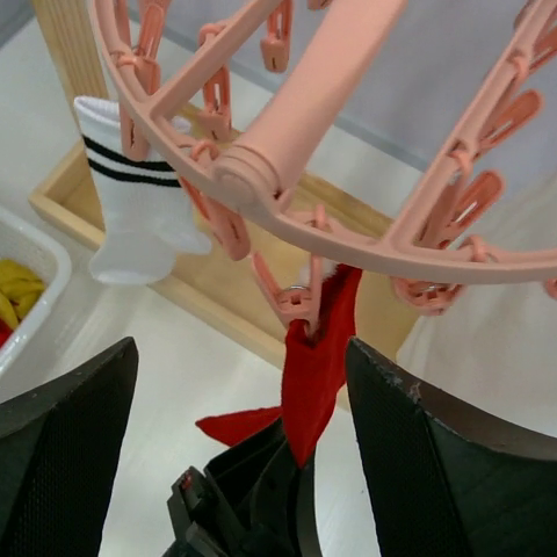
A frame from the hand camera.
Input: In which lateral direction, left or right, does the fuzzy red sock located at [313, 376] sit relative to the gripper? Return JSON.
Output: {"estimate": "right"}
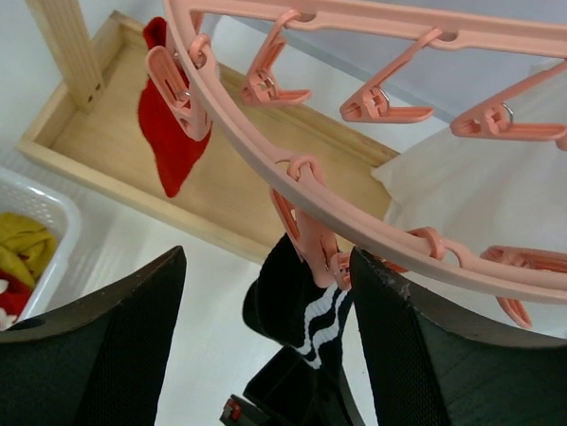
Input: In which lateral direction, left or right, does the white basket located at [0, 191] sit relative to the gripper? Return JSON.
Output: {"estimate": "left"}
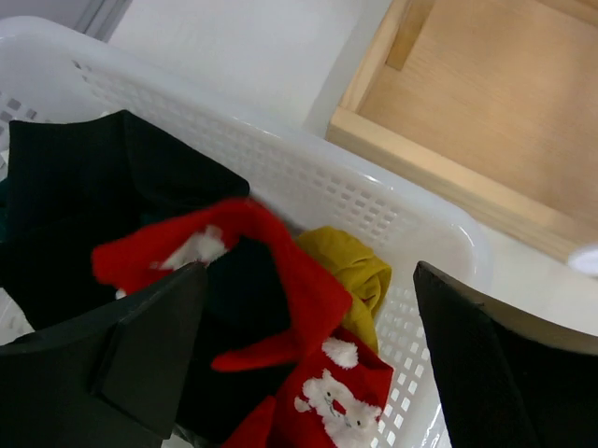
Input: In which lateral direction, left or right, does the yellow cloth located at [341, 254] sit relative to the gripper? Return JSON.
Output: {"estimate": "right"}
